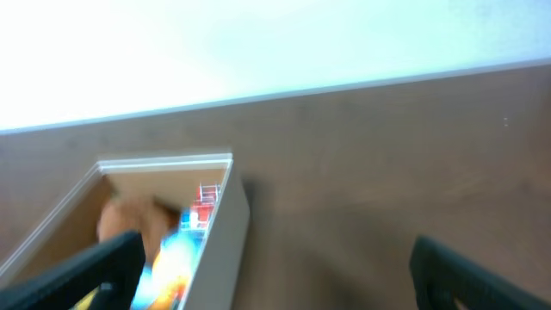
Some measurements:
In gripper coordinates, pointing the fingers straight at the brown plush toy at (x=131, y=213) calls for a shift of 15.3cm to the left and 11.2cm down.
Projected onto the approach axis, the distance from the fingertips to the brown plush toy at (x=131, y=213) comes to 17.2cm.
